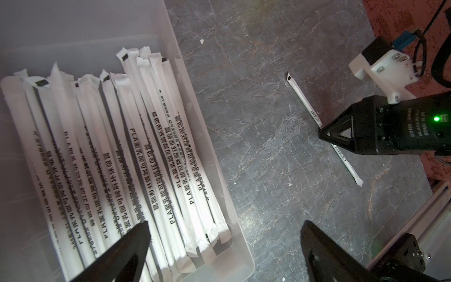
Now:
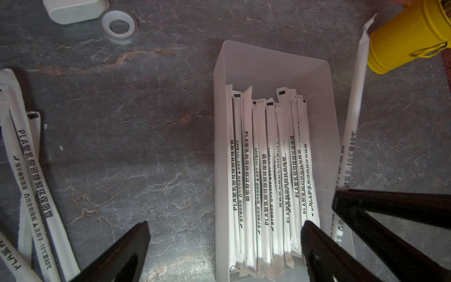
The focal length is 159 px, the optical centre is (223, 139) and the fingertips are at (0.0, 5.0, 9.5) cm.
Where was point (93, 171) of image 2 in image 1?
out of view
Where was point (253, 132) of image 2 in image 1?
[86, 126]
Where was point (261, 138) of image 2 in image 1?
[100, 132]
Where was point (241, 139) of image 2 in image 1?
[63, 144]
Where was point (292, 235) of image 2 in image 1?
[183, 235]
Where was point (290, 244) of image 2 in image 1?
[184, 246]
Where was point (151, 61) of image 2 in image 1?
out of view
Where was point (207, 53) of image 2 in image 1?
out of view
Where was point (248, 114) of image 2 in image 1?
[63, 105]
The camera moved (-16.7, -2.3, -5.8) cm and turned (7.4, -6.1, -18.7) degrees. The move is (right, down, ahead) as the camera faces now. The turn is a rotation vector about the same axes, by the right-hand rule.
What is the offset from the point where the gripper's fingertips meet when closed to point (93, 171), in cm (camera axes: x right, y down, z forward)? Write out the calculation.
Match in image 1: out of view, so can't triangulate
Estimated depth: about 18.8 cm
Right of the camera: about -15.5 cm
Down from the camera: about 3.5 cm
Offset = (right, down, depth) - fingertips = (-15.5, 3.5, 18.8) - (0.0, 5.0, 9.5) = (-15.5, -1.5, 9.3) cm
Would closing now pinch that exact spot? no
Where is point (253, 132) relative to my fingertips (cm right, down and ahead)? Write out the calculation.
Match in image 1: (86, 126)
Lens distortion: small
Corrected for the turn = (86, 126) rotated by (-7.4, 6.1, 18.7) degrees = (122, 110)
Shift in x = 122 - 253 = -131 px
Pixels from centre = 122 - 223 = -101 px
Depth = (focal length * move right - pixels from centre * move ahead) / shift = (159 * (-16.7) - (-101) * (-5.8)) / (-131) = (-2655.3 - 585.8) / (-131) = -3241.1 / (-131) = 24.7 cm
Right of the camera = (x - centre x) * depth / focal length = (253 - 223) * 24.7 / 159 = 4.7 cm
Down from the camera = (y - centre y) * depth / focal length = (132 - 139) * 24.7 / 159 = -1.1 cm
Offset = (right, down, depth) - fingertips = (4.7, -1.1, 24.7) - (0.0, 5.0, 9.5) = (4.7, -6.1, 15.2) cm
Would closing now pinch that exact spot? no
